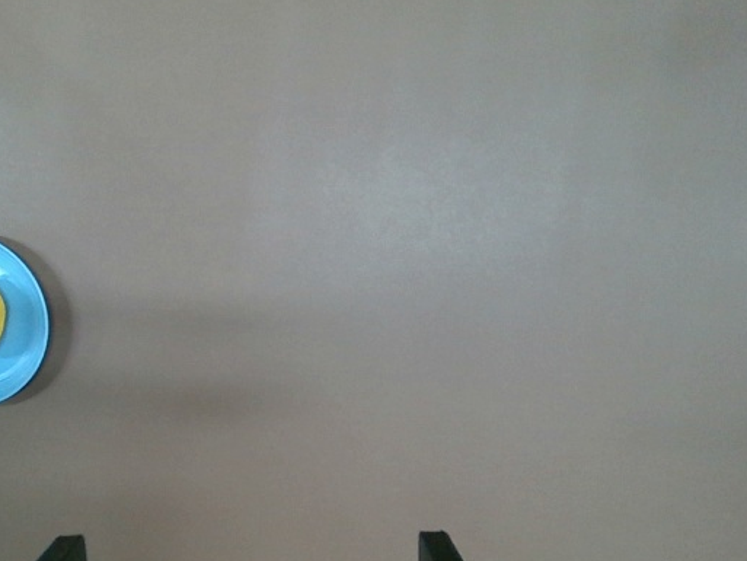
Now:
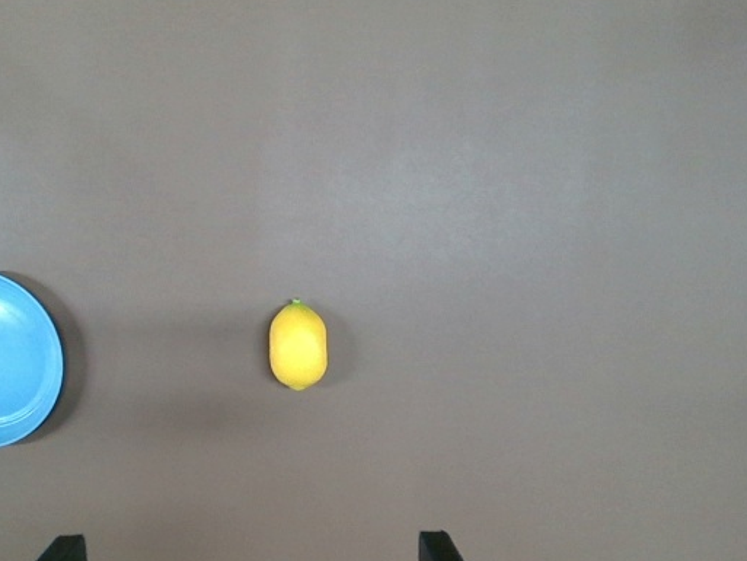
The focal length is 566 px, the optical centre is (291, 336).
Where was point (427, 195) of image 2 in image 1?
[412, 189]
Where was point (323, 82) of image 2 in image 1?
[319, 71]
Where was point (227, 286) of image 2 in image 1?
[214, 264]
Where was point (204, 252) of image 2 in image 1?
[193, 230]
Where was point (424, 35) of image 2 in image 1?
[419, 33]
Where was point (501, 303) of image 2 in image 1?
[477, 298]
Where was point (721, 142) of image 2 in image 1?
[695, 156]
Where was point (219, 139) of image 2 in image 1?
[214, 120]
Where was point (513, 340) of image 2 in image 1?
[485, 334]
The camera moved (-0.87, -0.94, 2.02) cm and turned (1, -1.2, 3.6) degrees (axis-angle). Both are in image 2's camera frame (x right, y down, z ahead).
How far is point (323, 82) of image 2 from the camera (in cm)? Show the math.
Same point in image 1: (319, 71)
Lens distortion: small
Without the rotation = (319, 71) rotated by (-1, 1.2, -3.6) degrees = (314, 81)
Shift in x = 314 - 323 = -9 px, too small to triangulate
Depth ≈ 57.8 cm
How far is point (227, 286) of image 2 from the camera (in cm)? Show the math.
Same point in image 1: (214, 264)
Lens distortion: small
Without the rotation = (214, 264) rotated by (-1, 1.2, -3.6) degrees = (222, 279)
Shift in y = 279 - 286 = -7 px, too small to triangulate
Depth ≈ 61.2 cm
